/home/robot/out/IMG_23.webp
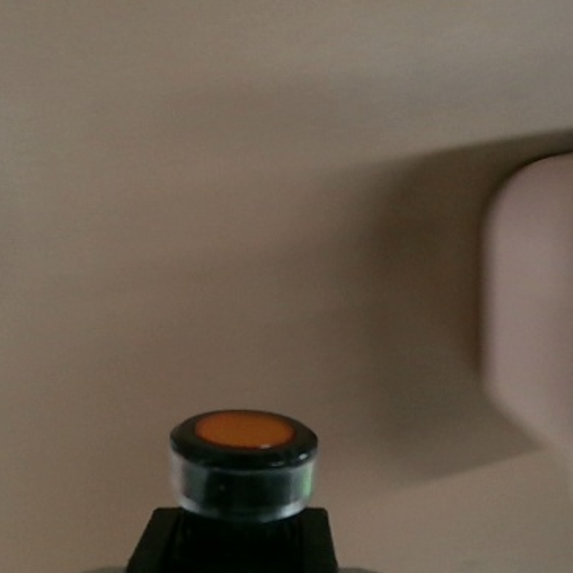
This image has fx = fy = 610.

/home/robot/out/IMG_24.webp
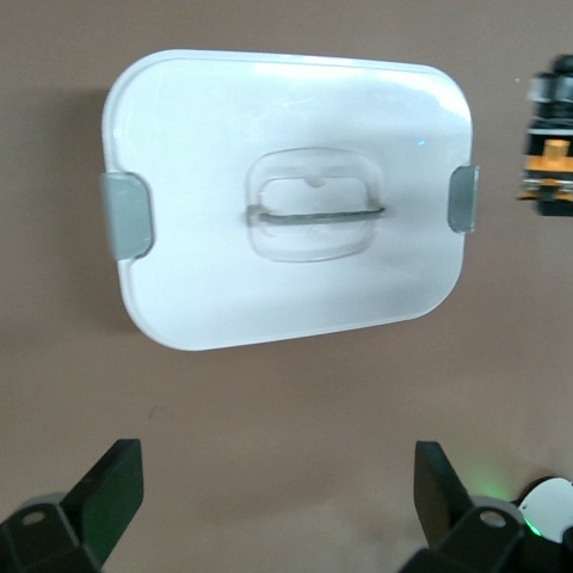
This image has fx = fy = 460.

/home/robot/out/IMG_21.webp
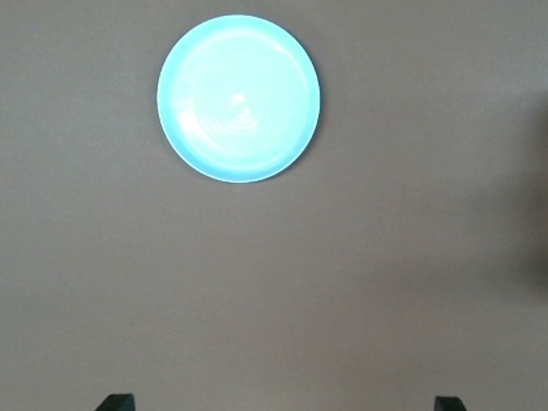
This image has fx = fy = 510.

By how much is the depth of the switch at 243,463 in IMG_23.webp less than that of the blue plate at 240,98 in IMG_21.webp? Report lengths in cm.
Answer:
45 cm
